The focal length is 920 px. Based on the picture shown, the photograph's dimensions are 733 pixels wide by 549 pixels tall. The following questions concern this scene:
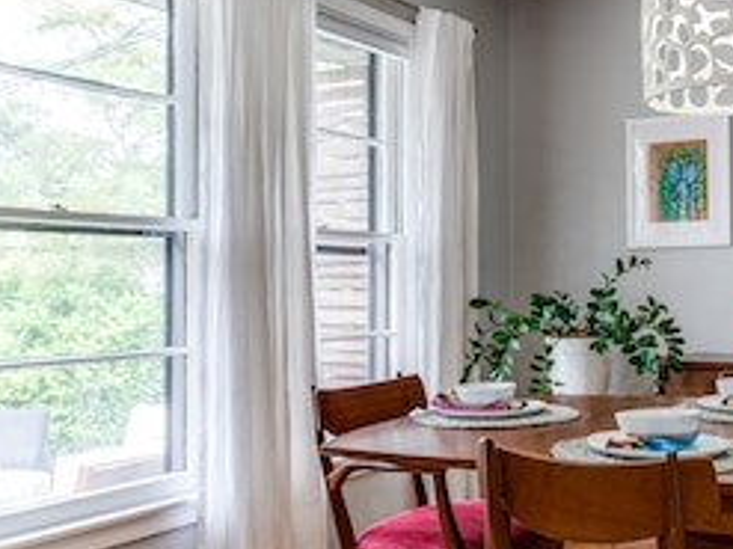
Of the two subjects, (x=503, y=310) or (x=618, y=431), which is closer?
(x=618, y=431)

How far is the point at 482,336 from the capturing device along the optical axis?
4084 millimetres

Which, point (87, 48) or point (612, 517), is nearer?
point (612, 517)

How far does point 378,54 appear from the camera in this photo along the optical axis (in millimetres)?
3764

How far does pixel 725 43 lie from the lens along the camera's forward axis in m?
1.92

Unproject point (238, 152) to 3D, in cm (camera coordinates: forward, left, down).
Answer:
(296, 36, -37)

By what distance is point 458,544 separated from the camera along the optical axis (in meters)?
1.98

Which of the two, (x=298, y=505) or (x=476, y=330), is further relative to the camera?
(x=476, y=330)

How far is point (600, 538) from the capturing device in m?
1.44

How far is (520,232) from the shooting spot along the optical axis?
14.5 ft

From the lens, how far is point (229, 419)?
9.57ft

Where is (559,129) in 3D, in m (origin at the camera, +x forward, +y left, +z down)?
(4.28, -0.92, -0.70)

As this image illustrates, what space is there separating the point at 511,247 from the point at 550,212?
27 centimetres

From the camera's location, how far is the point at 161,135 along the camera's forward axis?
3.01 metres

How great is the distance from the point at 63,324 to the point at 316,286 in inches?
34.0

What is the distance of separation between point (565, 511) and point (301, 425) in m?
1.71

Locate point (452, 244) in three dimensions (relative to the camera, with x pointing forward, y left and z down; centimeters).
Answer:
(381, -37, -12)

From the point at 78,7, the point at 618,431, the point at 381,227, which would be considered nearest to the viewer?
the point at 618,431

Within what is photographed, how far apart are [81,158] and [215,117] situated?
382 mm

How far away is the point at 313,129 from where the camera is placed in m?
3.20

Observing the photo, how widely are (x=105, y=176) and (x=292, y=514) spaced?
119 centimetres

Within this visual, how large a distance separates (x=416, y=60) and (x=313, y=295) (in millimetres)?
1185

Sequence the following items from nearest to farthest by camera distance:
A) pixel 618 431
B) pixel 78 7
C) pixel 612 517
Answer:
pixel 612 517, pixel 618 431, pixel 78 7
